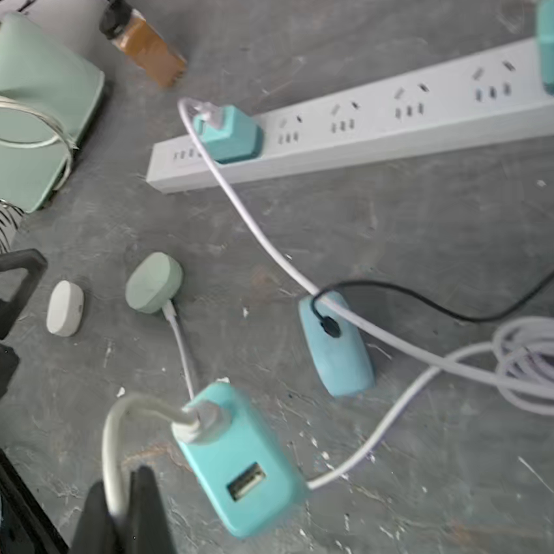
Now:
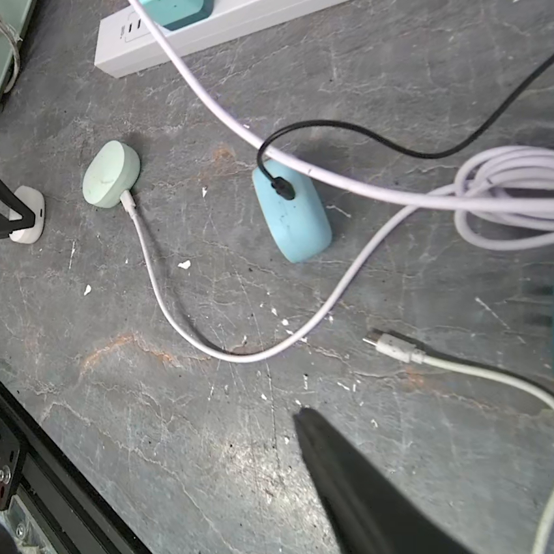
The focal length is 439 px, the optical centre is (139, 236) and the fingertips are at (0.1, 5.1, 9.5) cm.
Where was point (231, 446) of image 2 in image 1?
out of view
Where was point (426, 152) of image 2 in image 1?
[466, 316]
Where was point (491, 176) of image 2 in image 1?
[528, 344]
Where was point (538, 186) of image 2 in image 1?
out of view
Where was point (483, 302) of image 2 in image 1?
[527, 462]
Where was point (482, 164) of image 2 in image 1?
[519, 329]
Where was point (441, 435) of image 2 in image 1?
out of view
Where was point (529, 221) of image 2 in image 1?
out of view
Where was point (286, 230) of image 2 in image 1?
[330, 365]
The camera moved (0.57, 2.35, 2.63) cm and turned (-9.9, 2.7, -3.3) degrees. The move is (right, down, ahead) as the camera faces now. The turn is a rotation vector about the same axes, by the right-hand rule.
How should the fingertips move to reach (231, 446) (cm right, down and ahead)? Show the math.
Same point in image 1: out of view, so can't triangulate
Depth by eye ≈ 27.6 cm
Right of the camera ≈ 5.8 cm
Down from the camera ≈ 12.3 cm
Offset = (right, down, depth) − fingertips = (5.8, 12.3, 27.6) − (0.1, 5.1, 9.5) = (5.7, 7.2, 18.1) cm
Would the fingertips close on that exact spot? no
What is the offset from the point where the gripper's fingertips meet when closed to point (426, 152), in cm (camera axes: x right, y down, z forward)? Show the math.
Same point in image 1: (466, 316)
Lens distortion: small, but non-square pixels can throw off triangulation
Depth by eye ≈ 25.7 cm
Right of the camera ≈ 16.8 cm
Down from the camera ≈ -4.6 cm
Offset = (right, down, depth) − fingertips = (16.8, -4.6, 25.7) − (0.1, 5.1, 9.5) = (16.7, -9.7, 16.2) cm
Would the fingertips close on that exact spot? no
